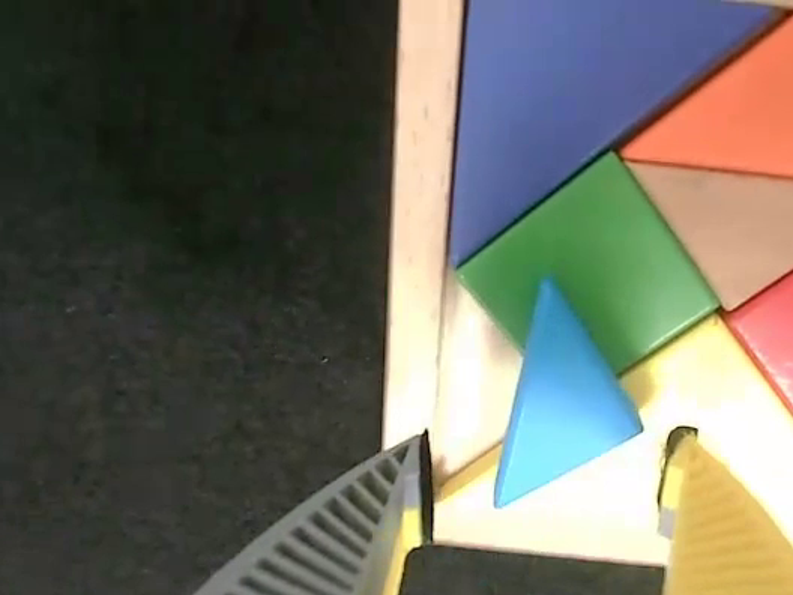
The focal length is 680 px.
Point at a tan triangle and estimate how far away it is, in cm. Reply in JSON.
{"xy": [766, 227], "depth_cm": 12.7}
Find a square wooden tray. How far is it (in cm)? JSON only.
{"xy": [419, 227], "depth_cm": 12.9}
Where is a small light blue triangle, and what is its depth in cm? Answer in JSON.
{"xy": [559, 398], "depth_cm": 11.7}
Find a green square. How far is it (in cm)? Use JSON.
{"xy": [601, 262], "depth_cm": 12.8}
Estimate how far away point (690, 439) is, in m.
0.129
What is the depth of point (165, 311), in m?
0.143
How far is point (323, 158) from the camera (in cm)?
12.8
